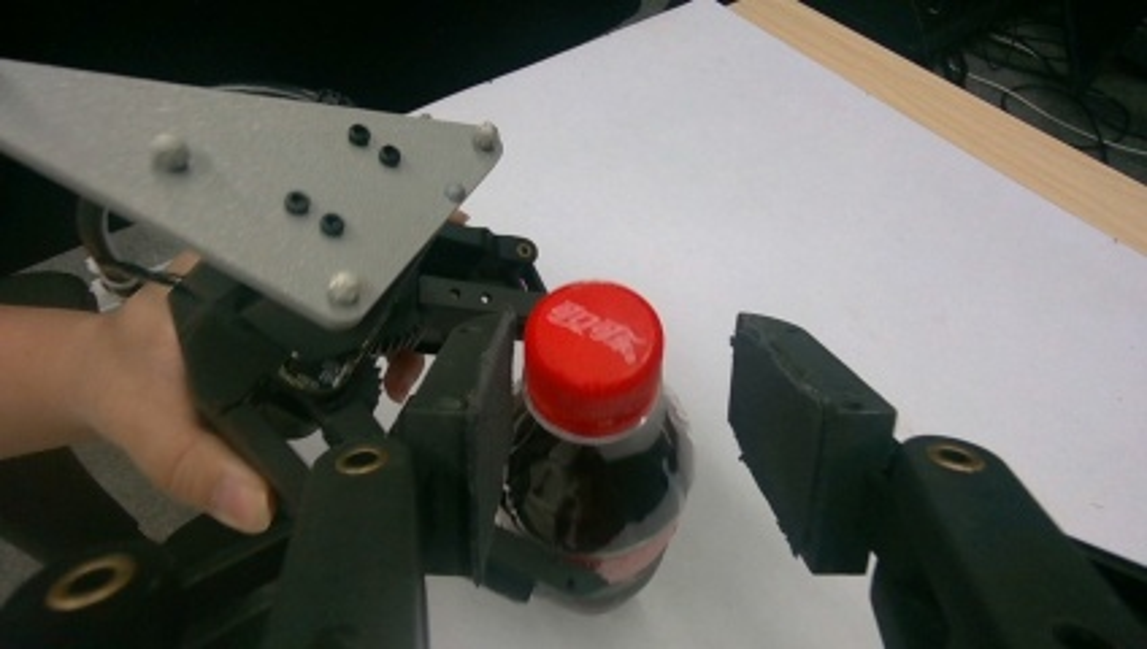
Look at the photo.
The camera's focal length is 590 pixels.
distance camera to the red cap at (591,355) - 12.3 cm
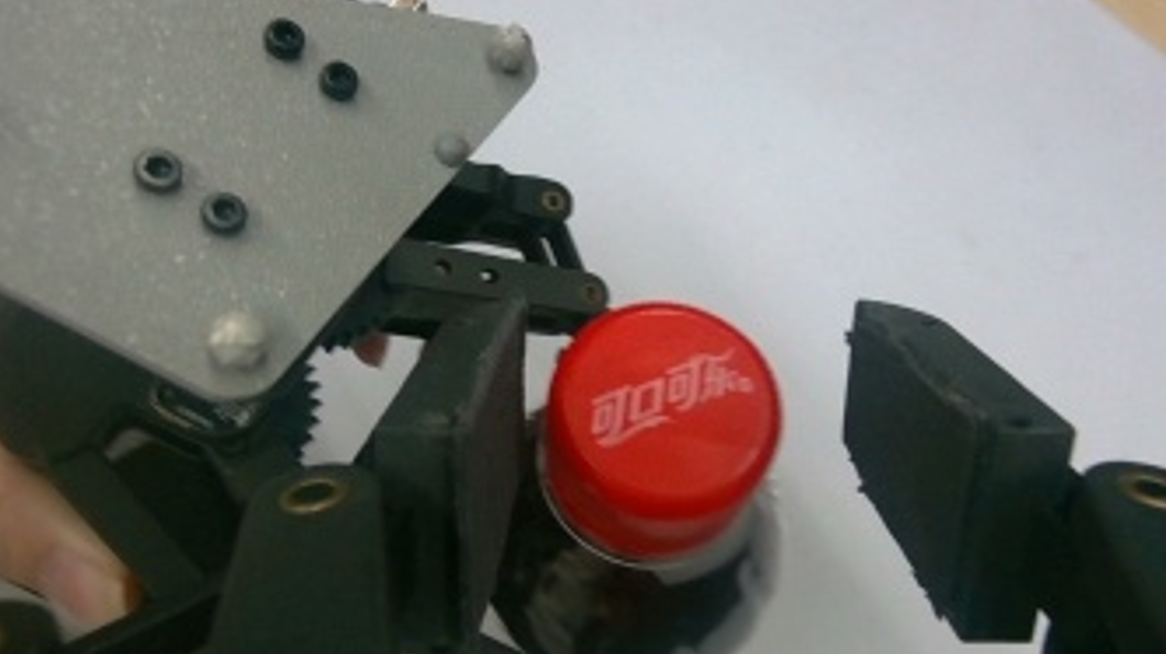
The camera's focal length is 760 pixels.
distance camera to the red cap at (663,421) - 8.6 cm
